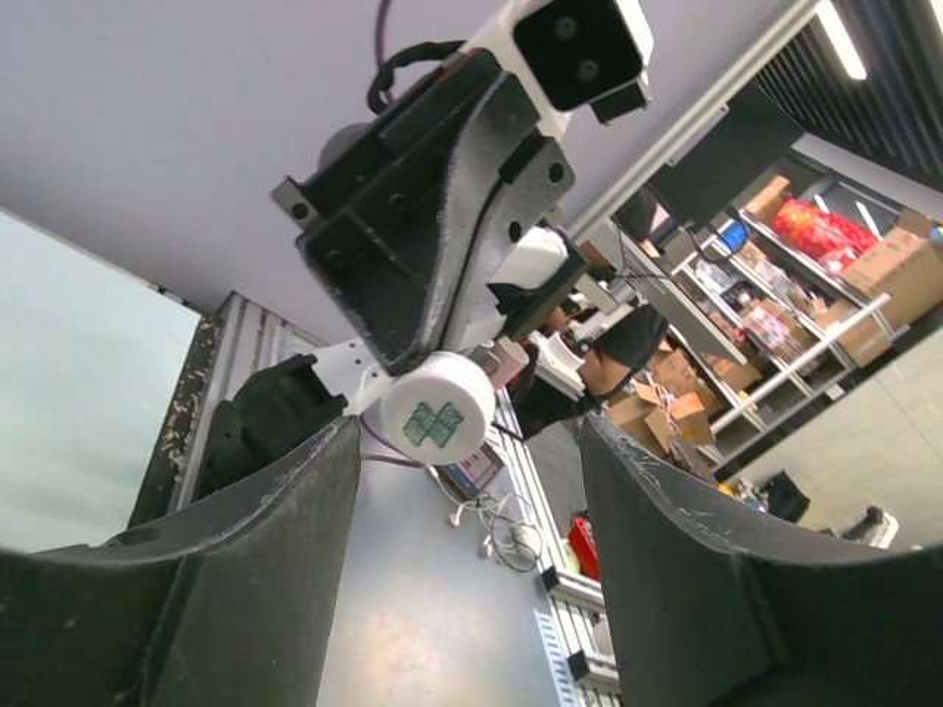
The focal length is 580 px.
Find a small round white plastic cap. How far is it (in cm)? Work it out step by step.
Position in the image: (436, 408)
Edges: (414, 458), (464, 358)
Span in the image = √((464 - 414)² + (458 - 358)²) = 112 px
Actual span ≈ 3.1 cm
Depth = focal length × actual span / span in the image = 580 × 3.1 / 112 = 16.1 cm
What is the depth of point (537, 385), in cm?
136.9
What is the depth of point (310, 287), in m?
0.782
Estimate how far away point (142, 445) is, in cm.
50.5
